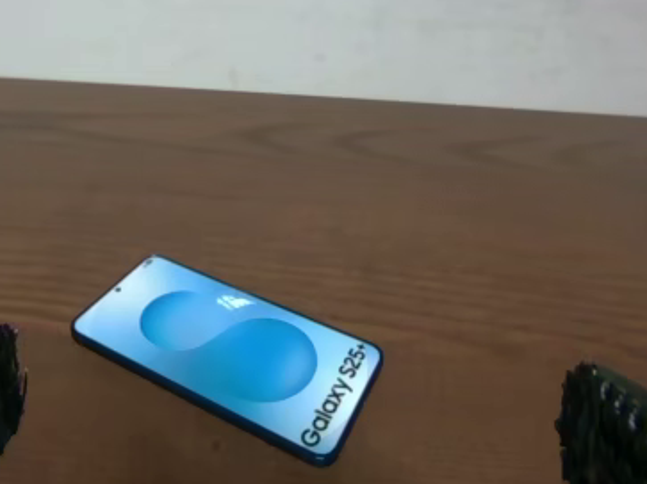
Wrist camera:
| the phone distance to camera (centimeters) | 30 |
| left or right the phone | left |
